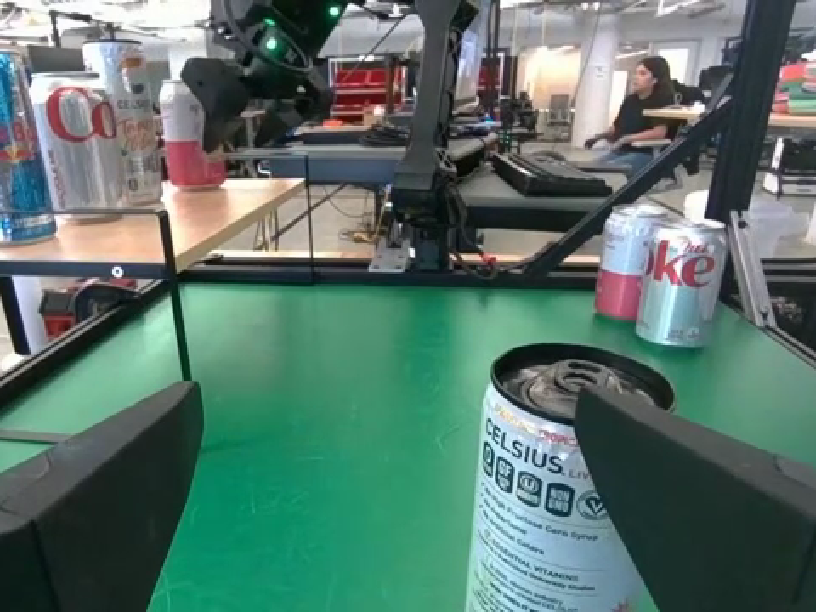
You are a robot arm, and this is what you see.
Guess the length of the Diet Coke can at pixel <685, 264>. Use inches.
4.6 inches
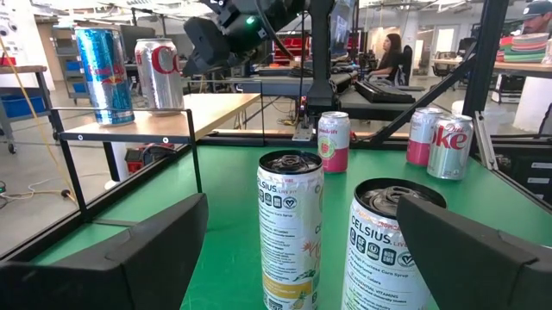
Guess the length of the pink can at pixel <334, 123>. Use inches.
4.8 inches
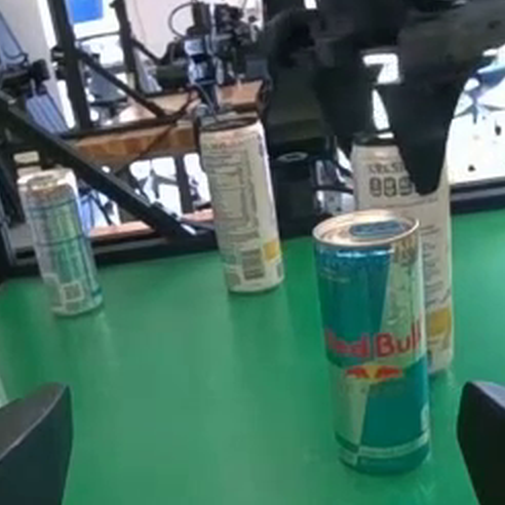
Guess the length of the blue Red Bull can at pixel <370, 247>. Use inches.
5.5 inches
